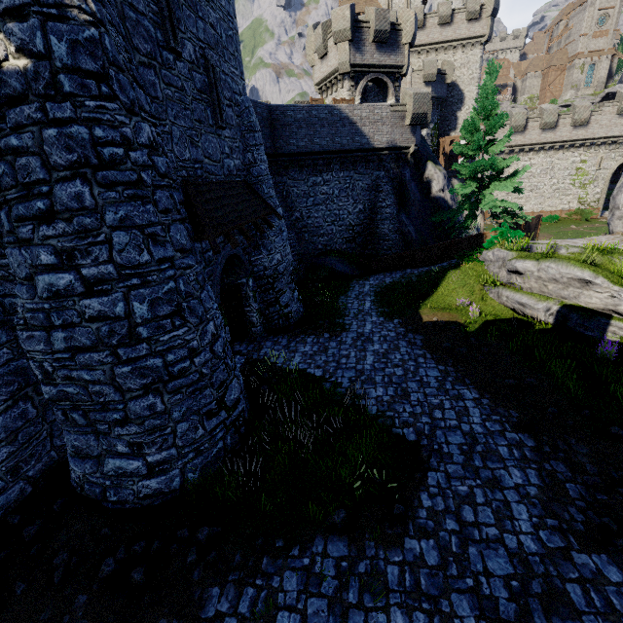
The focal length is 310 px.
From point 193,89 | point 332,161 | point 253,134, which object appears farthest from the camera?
point 332,161

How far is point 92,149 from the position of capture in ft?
17.2

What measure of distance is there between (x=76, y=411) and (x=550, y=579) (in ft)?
30.6

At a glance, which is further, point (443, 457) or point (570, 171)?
point (570, 171)

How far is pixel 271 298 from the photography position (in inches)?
559

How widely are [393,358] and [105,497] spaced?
9.16 meters

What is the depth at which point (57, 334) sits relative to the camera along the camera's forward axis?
582 cm

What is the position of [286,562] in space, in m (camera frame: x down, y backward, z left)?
(4.57, -5.68, 0.45)

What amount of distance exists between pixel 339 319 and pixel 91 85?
11.8 meters

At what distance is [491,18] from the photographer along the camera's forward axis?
1380 inches

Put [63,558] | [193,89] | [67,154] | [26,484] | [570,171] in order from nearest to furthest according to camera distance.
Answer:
1. [67,154]
2. [63,558]
3. [26,484]
4. [193,89]
5. [570,171]

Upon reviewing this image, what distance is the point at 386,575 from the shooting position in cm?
537

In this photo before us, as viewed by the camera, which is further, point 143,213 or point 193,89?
point 193,89

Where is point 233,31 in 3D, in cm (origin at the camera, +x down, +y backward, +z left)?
(-1040, -1158, 291)

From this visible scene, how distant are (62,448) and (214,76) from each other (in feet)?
38.7

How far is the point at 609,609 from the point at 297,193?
69.5 ft

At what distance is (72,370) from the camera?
6.19 meters

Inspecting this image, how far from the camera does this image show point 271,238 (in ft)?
44.3

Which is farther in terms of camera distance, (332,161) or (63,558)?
(332,161)

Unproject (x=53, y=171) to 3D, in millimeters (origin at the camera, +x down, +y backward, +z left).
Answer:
(-2323, -5180, 4298)

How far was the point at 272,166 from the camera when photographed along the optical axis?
64.7 ft

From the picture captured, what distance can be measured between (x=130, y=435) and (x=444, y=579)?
6.54 metres

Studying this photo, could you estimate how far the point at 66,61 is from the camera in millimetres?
4812
